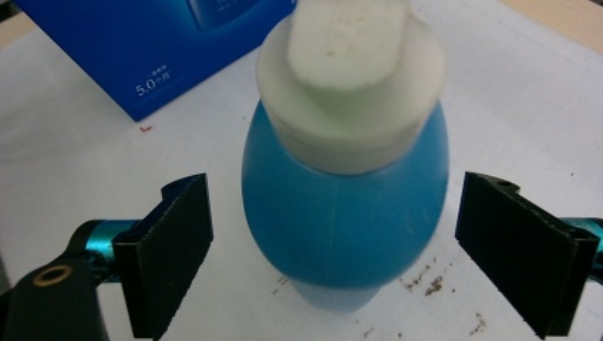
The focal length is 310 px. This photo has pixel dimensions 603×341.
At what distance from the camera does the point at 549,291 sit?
68 mm

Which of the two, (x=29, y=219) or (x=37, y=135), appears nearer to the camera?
(x=29, y=219)

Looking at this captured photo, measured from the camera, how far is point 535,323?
0.236ft

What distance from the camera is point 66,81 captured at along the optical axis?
321mm

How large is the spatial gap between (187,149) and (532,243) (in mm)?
255

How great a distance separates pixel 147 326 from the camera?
6.7 cm

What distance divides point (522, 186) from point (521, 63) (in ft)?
0.41

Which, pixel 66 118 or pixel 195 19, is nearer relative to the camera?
pixel 195 19

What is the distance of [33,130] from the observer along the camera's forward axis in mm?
297

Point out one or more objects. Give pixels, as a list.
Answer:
- bottle (344,213)

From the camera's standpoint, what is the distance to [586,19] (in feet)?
1.06

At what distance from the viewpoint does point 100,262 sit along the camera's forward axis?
0.07m

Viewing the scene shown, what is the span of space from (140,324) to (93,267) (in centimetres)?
1.6

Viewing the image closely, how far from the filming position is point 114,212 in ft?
0.83

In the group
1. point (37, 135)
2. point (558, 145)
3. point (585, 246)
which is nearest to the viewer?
point (585, 246)

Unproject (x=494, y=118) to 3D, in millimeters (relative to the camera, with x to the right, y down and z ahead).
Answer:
(163, -43, 259)

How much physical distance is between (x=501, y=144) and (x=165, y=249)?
0.867 feet

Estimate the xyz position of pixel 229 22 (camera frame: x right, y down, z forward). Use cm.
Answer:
(-6.3, -13.1, 27.2)
